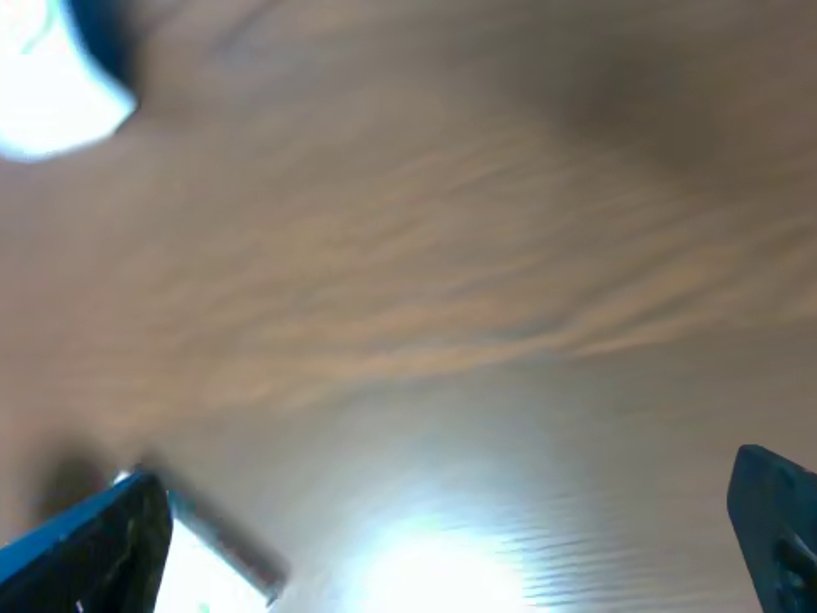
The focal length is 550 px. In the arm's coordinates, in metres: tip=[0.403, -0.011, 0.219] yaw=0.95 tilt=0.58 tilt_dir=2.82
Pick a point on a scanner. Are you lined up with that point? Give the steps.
Scanner: pixel (16, 77)
Going straight down, the gripper lands at: (512, 413)
Offset right in the picture ≈ -0.291 m
Offset up in the picture ≈ 0.197 m
Picture right, in the arm's axes = (cos(yaw), sin(yaw)) = (cos(0.95), sin(0.95)) = (0.582, 0.813)
Picture up, in the arm's axes = (-sin(yaw), cos(yaw)) = (-0.813, 0.582)
Move = offset right × picture right + offset up × picture up = -0.291 × (0.582, 0.813) + 0.197 × (-0.813, 0.582) = (-0.330, -0.122) m
Target = tip + move = (0.403, -0.011) + (-0.330, -0.122) = (0.073, -0.133) m
Length of the move = √((-0.330)² + (-0.122)²) = 0.352 m
Lined up (within 0.02 m)? 0.352 ≥ 0.02, so no
